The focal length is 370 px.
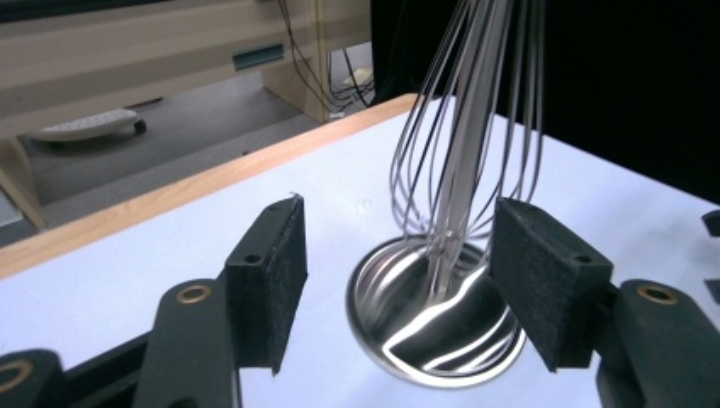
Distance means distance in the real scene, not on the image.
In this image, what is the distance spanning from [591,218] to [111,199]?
153.1 centimetres

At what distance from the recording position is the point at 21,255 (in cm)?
36.8

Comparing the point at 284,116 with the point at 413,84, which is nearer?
the point at 413,84

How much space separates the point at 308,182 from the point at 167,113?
178.8 cm

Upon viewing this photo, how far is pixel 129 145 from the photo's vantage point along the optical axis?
1.648 meters

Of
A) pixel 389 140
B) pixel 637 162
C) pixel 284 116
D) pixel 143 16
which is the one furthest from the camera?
pixel 284 116

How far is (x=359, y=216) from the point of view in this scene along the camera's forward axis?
385mm

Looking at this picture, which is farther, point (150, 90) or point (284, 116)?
point (284, 116)

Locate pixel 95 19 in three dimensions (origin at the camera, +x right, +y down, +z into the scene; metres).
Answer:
(-0.776, -0.543, 1.074)

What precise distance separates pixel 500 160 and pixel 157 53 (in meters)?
1.219

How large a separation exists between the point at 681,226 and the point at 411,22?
120.1cm

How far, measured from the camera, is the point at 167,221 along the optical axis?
1.253 ft

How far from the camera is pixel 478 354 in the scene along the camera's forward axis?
0.878ft

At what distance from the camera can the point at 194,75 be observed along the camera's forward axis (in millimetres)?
1320

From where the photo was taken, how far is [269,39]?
1.421 meters

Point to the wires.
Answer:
(459, 128)

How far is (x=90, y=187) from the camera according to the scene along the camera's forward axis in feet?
4.659

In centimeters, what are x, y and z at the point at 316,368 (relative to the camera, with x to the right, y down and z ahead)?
(-3.1, 11.8, 26.5)
